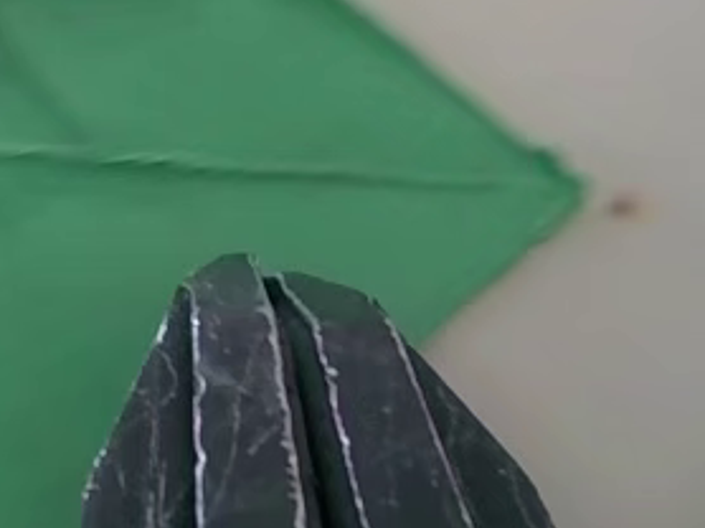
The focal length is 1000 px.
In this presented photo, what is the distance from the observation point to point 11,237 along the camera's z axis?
11.5 cm

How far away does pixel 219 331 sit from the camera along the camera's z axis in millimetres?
76

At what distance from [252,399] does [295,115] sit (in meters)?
0.069

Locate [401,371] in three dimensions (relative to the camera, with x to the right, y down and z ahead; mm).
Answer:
(3, 8, 76)

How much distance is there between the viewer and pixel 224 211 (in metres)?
0.121

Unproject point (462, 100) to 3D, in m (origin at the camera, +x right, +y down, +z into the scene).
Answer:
(0.015, -0.023, 0.142)

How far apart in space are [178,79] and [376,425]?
0.078 meters

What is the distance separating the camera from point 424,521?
0.065 meters

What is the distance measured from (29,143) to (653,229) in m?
0.081

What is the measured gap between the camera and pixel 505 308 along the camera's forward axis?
0.125 m

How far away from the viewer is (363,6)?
6.11 inches

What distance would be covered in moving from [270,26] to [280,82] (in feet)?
0.040

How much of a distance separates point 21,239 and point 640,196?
3.18 inches

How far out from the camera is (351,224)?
0.409ft

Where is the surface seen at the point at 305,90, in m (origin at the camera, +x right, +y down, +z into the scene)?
(-0.006, -0.024, 0.135)

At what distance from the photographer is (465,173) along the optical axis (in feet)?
0.440

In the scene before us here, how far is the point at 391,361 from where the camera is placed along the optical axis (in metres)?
0.077
